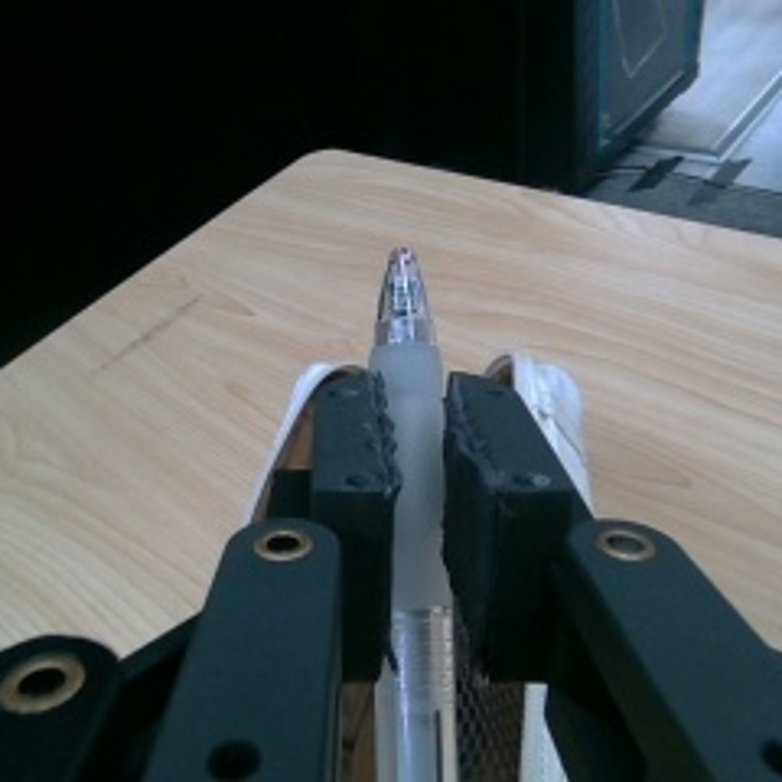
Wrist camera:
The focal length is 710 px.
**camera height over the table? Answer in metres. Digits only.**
0.261

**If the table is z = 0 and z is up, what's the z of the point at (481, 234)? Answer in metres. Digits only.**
0.000

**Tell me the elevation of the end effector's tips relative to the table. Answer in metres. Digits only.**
0.178

